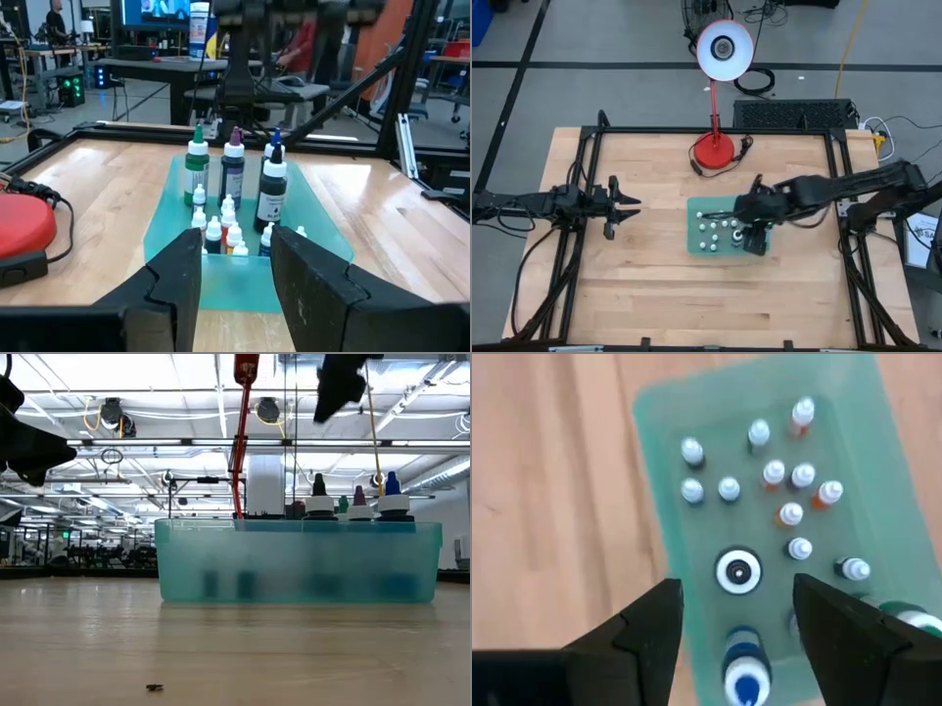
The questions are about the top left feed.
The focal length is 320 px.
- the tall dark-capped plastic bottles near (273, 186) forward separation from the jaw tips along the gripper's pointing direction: 24.9 centimetres
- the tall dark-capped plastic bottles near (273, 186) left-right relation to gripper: Right
